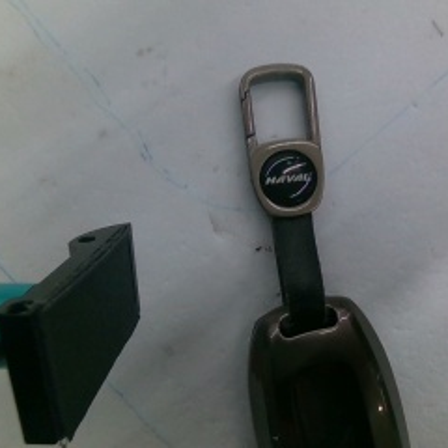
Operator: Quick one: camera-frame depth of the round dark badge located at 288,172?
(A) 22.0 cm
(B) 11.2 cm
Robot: (B)
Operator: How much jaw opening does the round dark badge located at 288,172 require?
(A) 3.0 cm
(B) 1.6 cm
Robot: (B)
